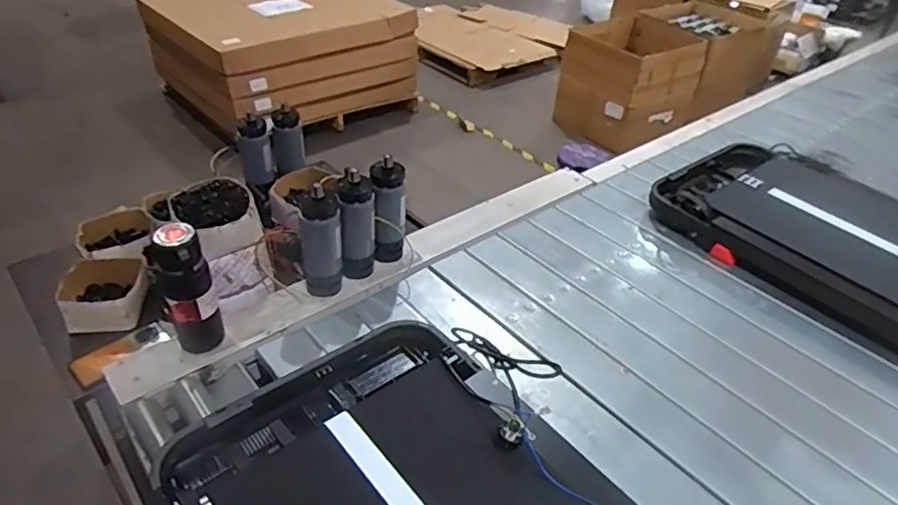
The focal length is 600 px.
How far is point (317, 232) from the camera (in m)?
1.111
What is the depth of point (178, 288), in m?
0.952
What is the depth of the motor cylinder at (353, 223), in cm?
118.0
